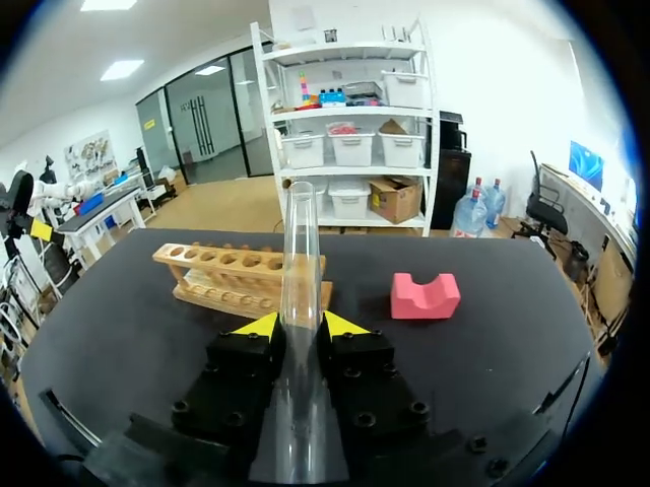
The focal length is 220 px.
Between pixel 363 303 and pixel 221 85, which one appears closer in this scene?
pixel 363 303

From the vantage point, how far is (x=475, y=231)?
3.921 feet

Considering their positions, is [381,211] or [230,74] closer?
[381,211]

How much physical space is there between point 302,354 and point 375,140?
5.425 ft

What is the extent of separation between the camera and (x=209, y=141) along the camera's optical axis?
3146 mm

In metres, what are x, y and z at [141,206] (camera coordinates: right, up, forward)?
(-3.031, 0.532, 3.009)

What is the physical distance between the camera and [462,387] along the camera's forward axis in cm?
13.4

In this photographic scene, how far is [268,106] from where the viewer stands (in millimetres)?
1240

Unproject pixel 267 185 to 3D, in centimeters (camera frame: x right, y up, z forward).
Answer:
(-58.8, 72.3, 297.4)

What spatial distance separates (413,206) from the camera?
4.811ft

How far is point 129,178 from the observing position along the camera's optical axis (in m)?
2.302

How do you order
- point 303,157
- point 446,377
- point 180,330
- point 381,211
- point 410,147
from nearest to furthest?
point 446,377, point 180,330, point 410,147, point 303,157, point 381,211

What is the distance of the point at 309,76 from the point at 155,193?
115.47 inches

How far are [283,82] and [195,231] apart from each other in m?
1.624

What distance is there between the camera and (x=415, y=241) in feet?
1.159

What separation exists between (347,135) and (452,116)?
96.1cm

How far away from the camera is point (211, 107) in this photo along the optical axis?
9.111ft

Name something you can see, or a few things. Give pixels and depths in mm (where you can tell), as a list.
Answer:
- pink notched block (426, 294): 228 mm
- clear glass test tube (300, 266)
- wooden rack (239, 275): 212 mm
